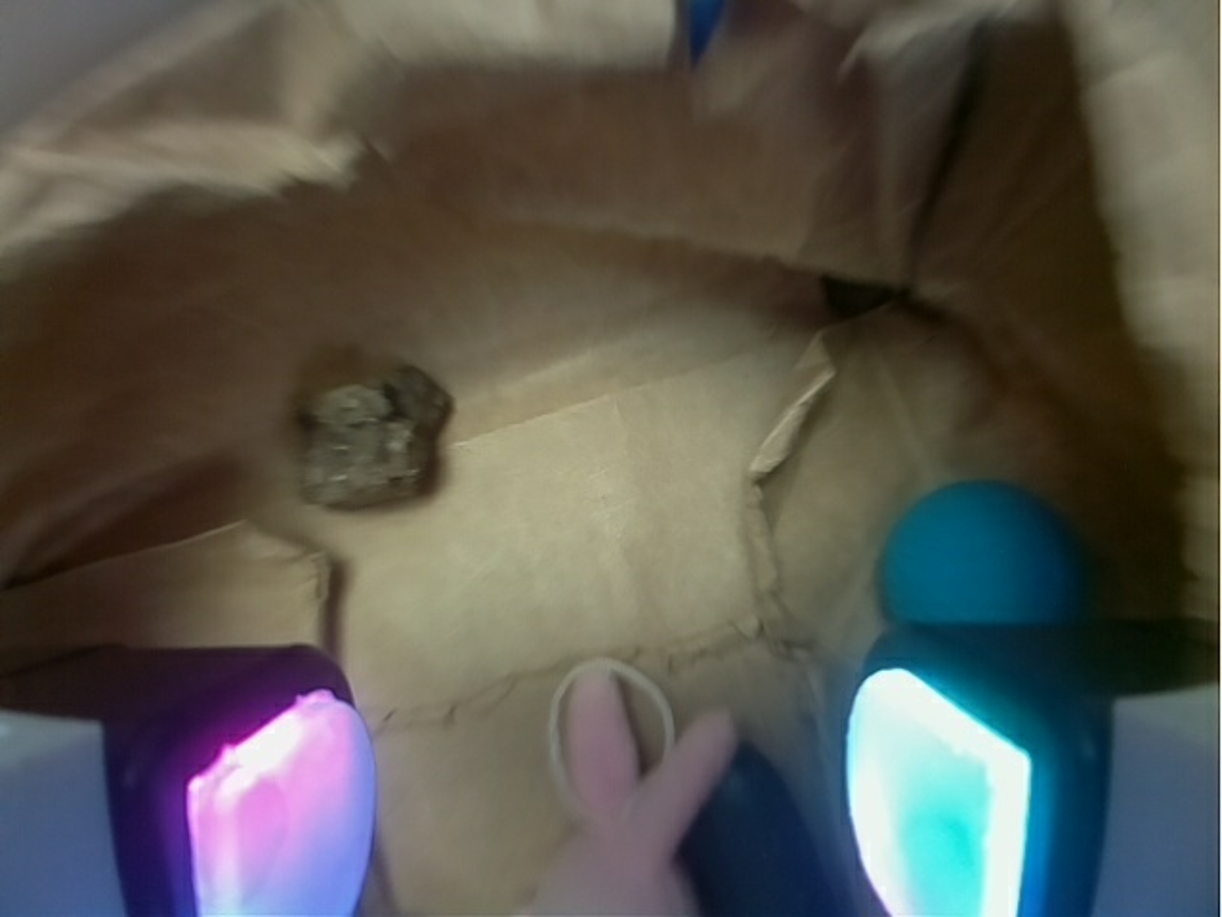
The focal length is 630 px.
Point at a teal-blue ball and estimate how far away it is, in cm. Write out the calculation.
Pixel: (982, 553)
Opposite edges: (884, 554), (1083, 554)
Size in the image = 1083 − 884 = 199 px
True size ≈ 3.7 cm
Depth = focal length × true size ÷ size in the image = 630 × 3.7 ÷ 199 = 11.7 cm
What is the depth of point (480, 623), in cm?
15.0
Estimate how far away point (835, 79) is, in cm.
7.7
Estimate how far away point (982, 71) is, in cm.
6.7
